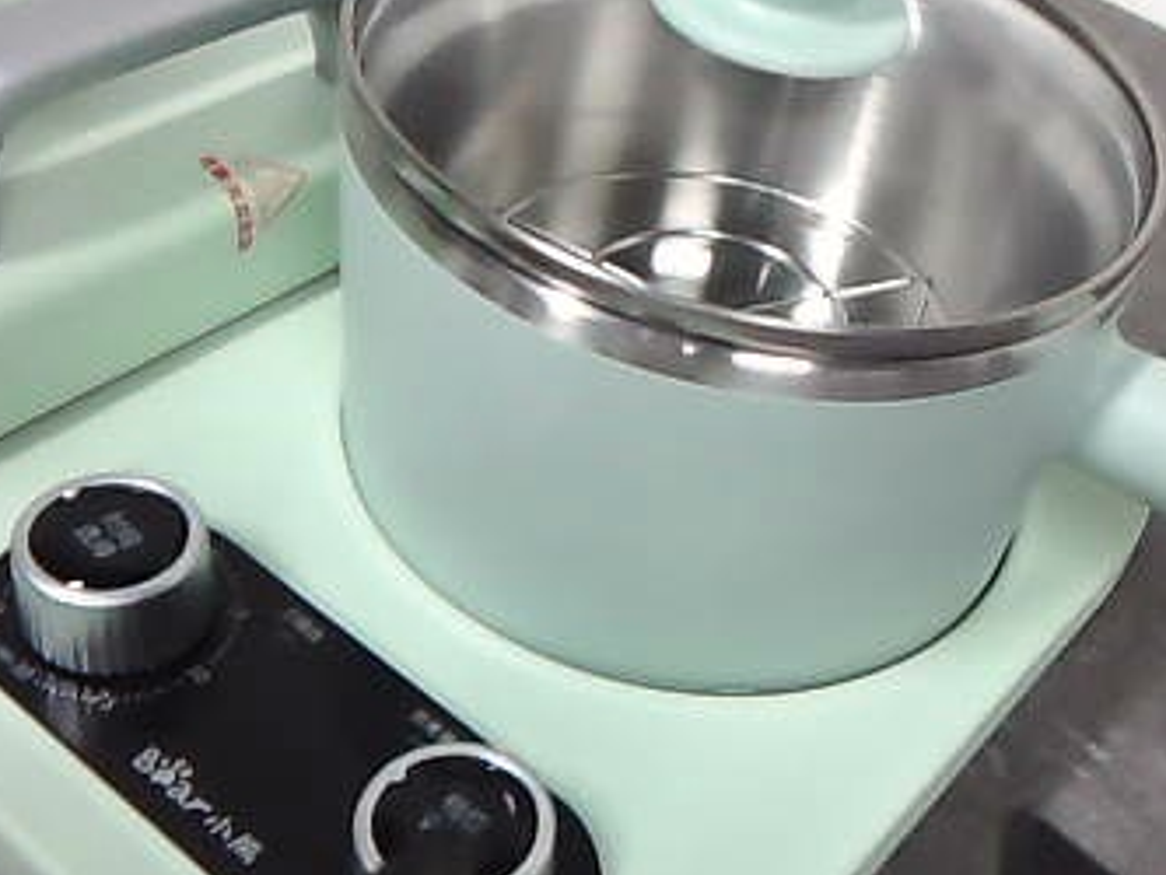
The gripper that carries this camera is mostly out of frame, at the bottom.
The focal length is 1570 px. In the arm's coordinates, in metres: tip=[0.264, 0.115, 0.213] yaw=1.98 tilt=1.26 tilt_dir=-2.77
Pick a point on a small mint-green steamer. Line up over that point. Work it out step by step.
Small mint-green steamer: at (754, 215)
Where the gripper would land: below the image
Gap right in the image: about 0.014 m
Gap up in the image: about 0.244 m
Image right, in the arm's axes = (cos(yaw), sin(yaw)) = (cos(1.98), sin(1.98)) = (-0.398, 0.917)
Image up, in the arm's axes = (-sin(yaw), cos(yaw)) = (-0.917, -0.398)
Move = gap right * image right + gap up * image up = 0.014 * (-0.398, 0.917) + 0.244 * (-0.917, -0.398) = (-0.229, -0.084) m
Goal = tip + move = (0.264, 0.115) + (-0.229, -0.084) = (0.035, 0.031) m
Length of the move = sqrt((-0.229)^2 + (-0.084)^2) = 0.244 m
Lined up before moving (within 0.02 m)? 0.244 >= 0.02, so no
